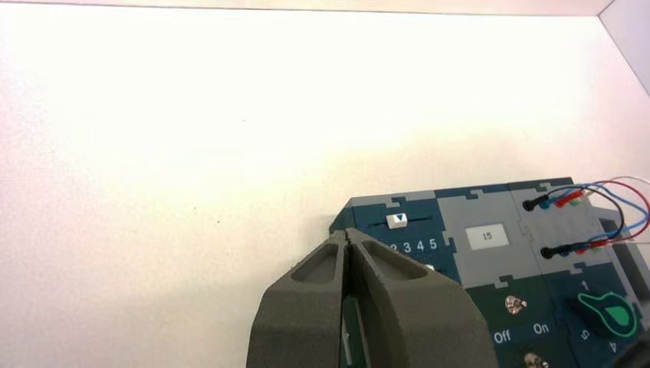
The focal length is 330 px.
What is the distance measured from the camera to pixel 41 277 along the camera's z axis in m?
0.352

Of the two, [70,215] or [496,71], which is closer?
[70,215]

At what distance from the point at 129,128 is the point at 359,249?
0.429m

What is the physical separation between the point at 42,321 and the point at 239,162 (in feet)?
0.875

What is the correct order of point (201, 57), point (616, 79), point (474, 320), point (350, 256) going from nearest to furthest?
point (474, 320) < point (350, 256) < point (201, 57) < point (616, 79)

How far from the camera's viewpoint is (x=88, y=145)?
41.6cm

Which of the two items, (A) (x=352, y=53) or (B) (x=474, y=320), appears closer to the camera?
(B) (x=474, y=320)

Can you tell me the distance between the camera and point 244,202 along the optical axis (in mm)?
422

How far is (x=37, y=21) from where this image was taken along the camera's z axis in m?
0.474

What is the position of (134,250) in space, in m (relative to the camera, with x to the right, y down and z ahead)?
(-0.217, 0.075, 0.378)

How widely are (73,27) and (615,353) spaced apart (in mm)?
797

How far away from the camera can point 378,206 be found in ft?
1.181

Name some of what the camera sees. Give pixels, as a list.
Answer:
- bottom switch (534, 359)

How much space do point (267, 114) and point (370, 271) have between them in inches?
16.32

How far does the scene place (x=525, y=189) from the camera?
0.409 meters

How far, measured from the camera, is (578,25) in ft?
2.327

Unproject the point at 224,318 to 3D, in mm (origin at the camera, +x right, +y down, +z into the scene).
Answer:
(-109, 147, 364)

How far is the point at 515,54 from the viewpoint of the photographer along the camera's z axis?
63.6cm
